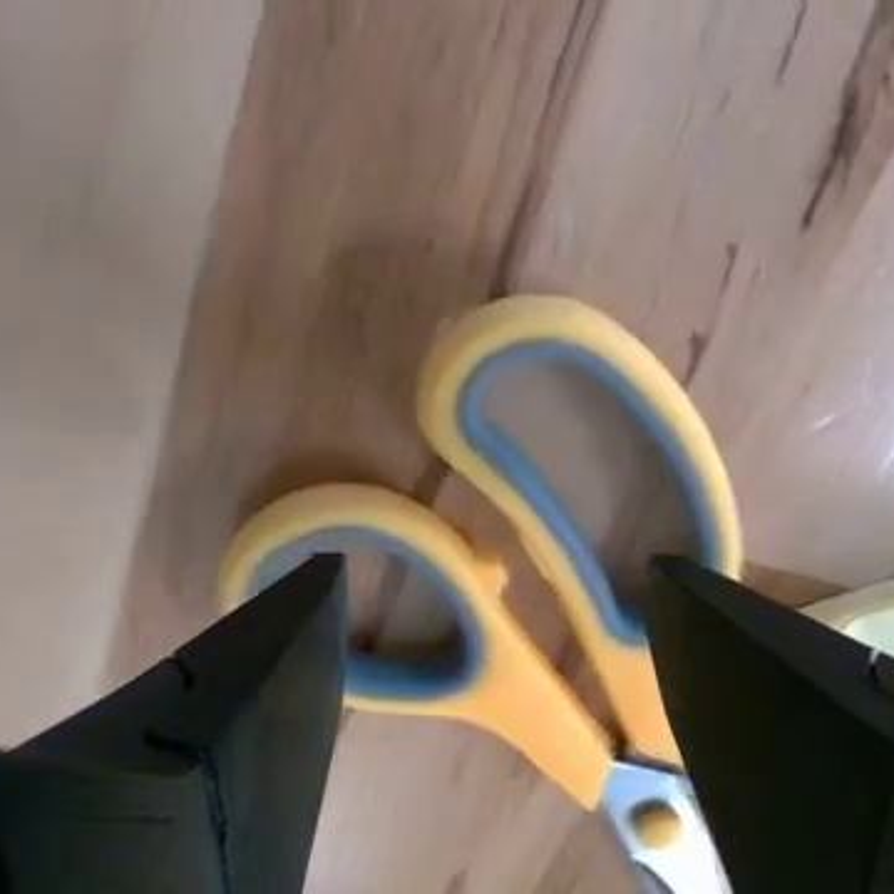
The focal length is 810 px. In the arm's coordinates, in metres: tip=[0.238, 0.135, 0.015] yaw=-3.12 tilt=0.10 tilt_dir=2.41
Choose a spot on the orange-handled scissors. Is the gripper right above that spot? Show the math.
Orange-handled scissors: at (572, 540)
Spot straight below the gripper: (490, 516)
Error right in the image ≈ 0.014 m
Error up in the image ≈ -0.005 m
Image right, in the arm's axes = (cos(yaw), sin(yaw)) = (cos(-3.12), sin(-3.12)) = (-1.000, -0.022)
Image up, in the arm's axes = (-sin(yaw), cos(yaw)) = (0.022, -1.000)
Move = error right × image right + error up × image up = 0.014 × (-1.000, -0.022) + (-0.005) × (0.022, -1.000) = (-0.014, 0.005) m
Target = tip + move = (0.238, 0.135) + (-0.014, 0.005) = (0.224, 0.140) m
Distance to move = √((-0.014)² + 0.005²) = 0.015 m
Lined up (within 0.02 m)? 0.015 < 0.02, so yes
